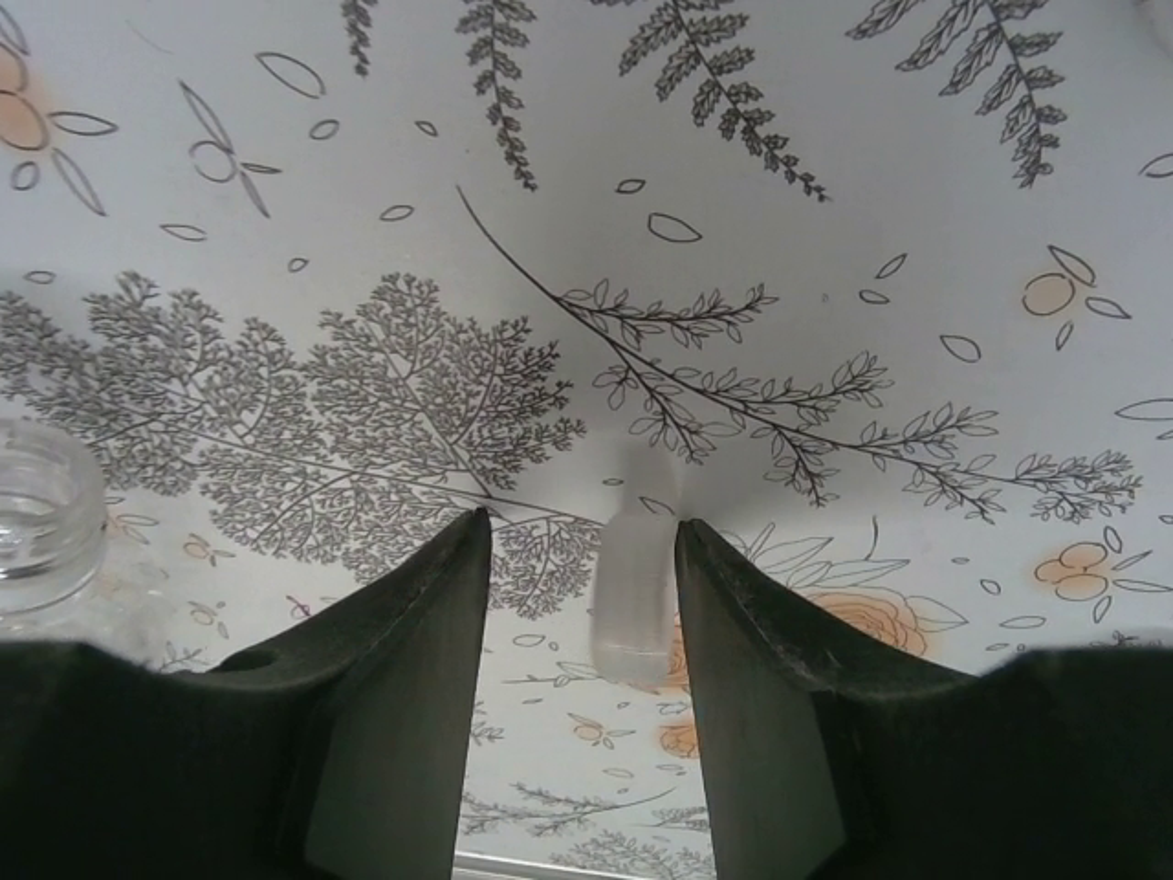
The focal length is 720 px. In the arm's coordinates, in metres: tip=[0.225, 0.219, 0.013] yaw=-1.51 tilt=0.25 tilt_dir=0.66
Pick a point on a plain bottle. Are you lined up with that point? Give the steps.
Plain bottle: at (635, 596)
Going straight down, the gripper lands at: (584, 518)
Offset right in the image ≈ 0.012 m
Offset up in the image ≈ -0.015 m
Image right, in the arm's axes = (cos(yaw), sin(yaw)) = (cos(-1.51), sin(-1.51)) = (0.061, -0.998)
Image up, in the arm's axes = (-sin(yaw), cos(yaw)) = (0.998, 0.061)
Move = offset right × image right + offset up × image up = 0.012 × (0.061, -0.998) + (-0.015) × (0.998, 0.061) = (-0.014, -0.013) m
New position = tip + move = (0.225, 0.219) + (-0.014, -0.013) = (0.211, 0.206) m
Distance to move = √((-0.014)² + (-0.013)²) = 0.019 m
Lined up (within 0.02 m)? 0.019 < 0.02, so yes
